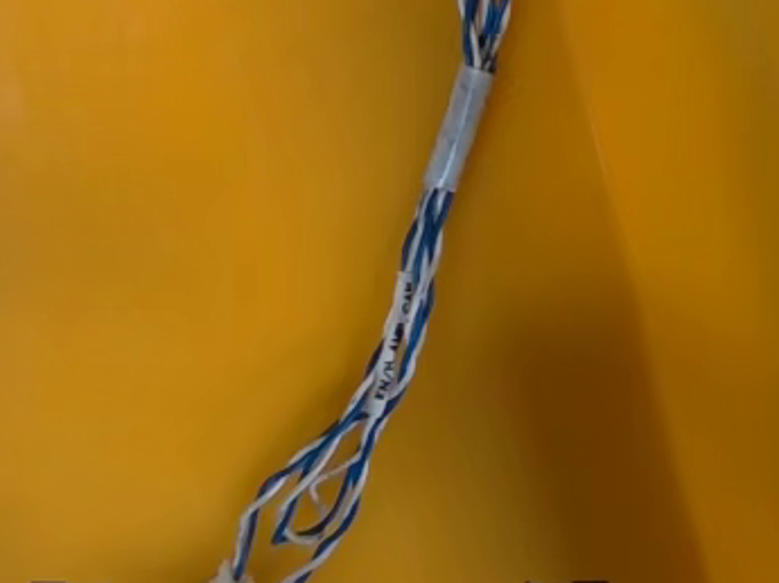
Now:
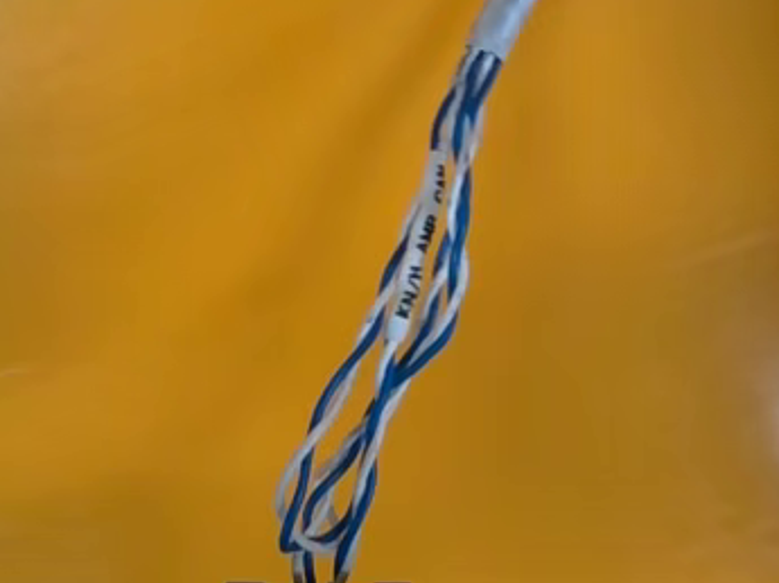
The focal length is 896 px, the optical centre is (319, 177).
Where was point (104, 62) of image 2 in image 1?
out of view
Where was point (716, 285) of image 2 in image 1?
[438, 546]
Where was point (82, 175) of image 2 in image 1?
out of view
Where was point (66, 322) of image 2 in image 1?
out of view
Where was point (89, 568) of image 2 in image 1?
out of view
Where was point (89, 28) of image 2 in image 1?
out of view
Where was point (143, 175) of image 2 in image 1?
out of view
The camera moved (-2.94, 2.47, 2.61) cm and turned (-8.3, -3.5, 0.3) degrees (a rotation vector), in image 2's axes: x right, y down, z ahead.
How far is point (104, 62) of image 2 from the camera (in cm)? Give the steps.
Same point in image 1: out of view, so can't triangulate
Estimated depth ≈ 12.3 cm
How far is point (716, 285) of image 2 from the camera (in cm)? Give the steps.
Same point in image 1: (438, 546)
Lens distortion: small
With the camera's turn undone = (438, 546) rotated by (8.3, 3.5, -0.3) degrees = (489, 404)
Disparity in x = 489 - 716 = -227 px
Pixels from centre = 489 - 319 = 170 px
Depth = (focal length · move right - pixels from centre · move ahead) / disparity = (896 · (-2.94) - 170 · 2.61) / (-227) = (-2634.24 - 443.7) / (-227) = -3077.94 / (-227) = 13.6 cm
